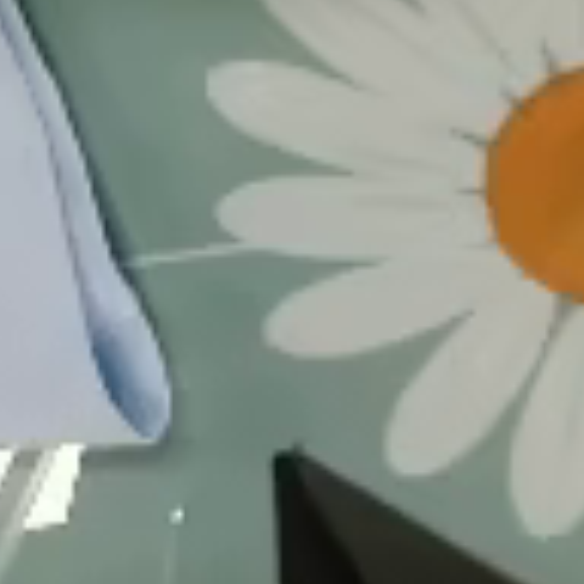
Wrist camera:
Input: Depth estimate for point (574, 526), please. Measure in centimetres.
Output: 23.3
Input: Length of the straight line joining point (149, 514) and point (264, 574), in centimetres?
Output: 2.4
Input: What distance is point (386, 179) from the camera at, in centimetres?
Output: 21.1
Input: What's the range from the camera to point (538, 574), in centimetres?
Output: 24.1
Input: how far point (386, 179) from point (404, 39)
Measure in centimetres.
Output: 2.2
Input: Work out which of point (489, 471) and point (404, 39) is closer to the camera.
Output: point (404, 39)
